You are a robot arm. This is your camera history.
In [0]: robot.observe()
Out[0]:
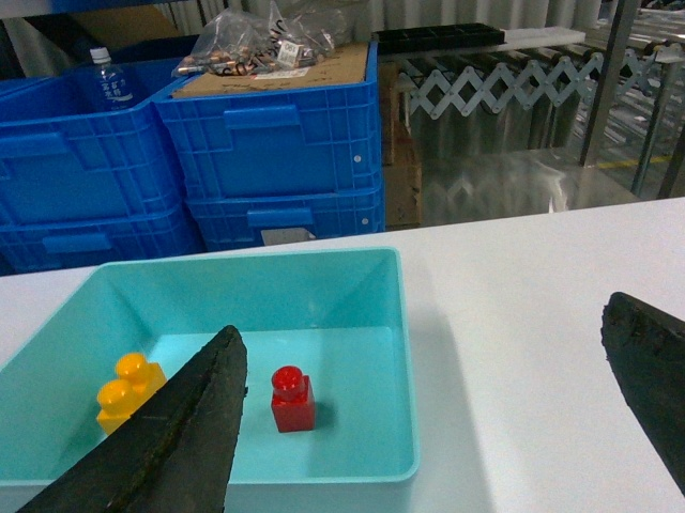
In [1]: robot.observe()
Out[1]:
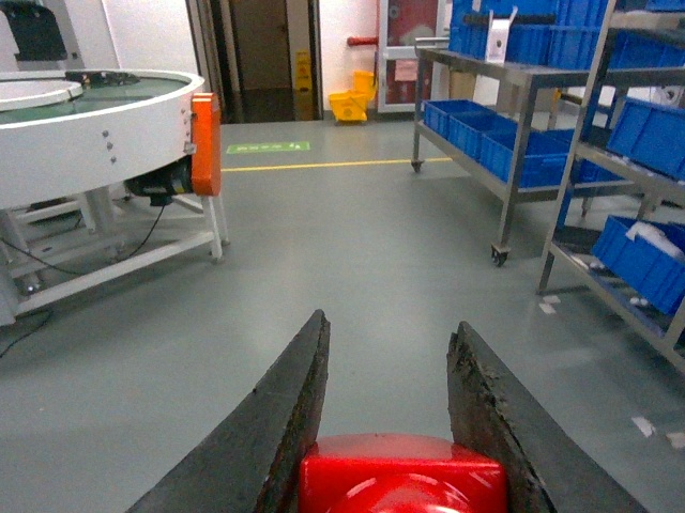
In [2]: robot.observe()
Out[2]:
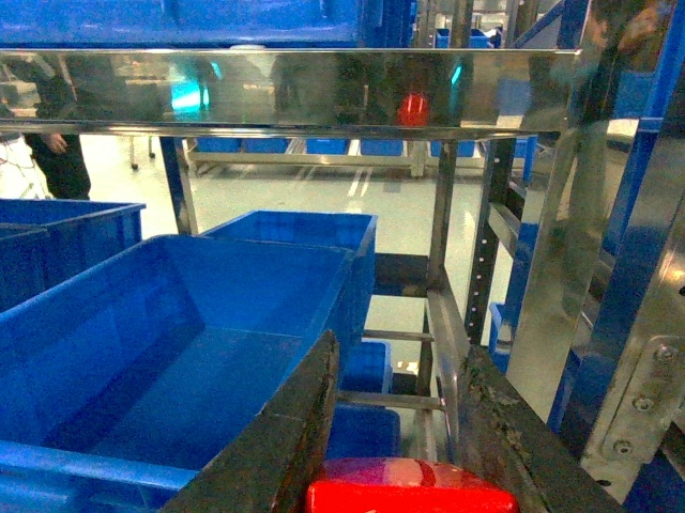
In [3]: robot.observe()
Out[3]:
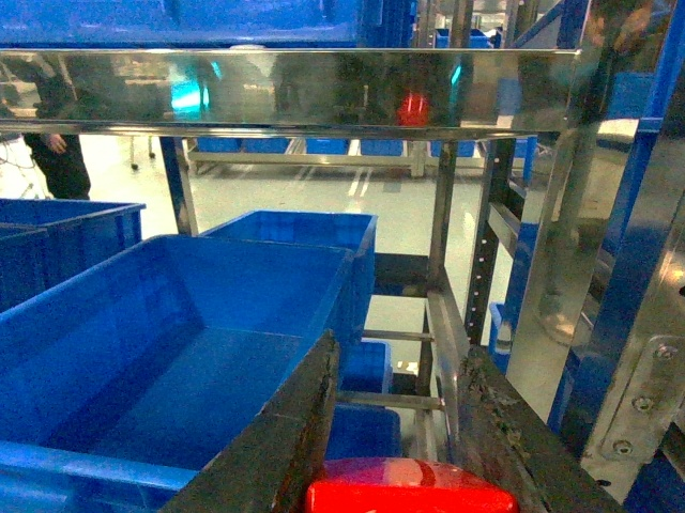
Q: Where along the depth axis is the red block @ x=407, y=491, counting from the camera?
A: 6.4 cm.
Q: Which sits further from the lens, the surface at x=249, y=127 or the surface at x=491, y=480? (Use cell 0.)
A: The surface at x=249, y=127.
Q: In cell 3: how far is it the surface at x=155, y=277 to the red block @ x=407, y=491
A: 68.0 cm.
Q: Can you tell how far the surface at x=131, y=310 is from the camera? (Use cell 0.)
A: 47.9 cm.
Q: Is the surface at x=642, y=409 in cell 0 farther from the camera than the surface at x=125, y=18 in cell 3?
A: No.
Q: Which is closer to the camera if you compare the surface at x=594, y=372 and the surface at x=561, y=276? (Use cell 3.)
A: The surface at x=561, y=276.
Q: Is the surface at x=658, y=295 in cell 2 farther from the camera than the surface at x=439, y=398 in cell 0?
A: No.
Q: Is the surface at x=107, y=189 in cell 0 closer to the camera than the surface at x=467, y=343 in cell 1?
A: No.
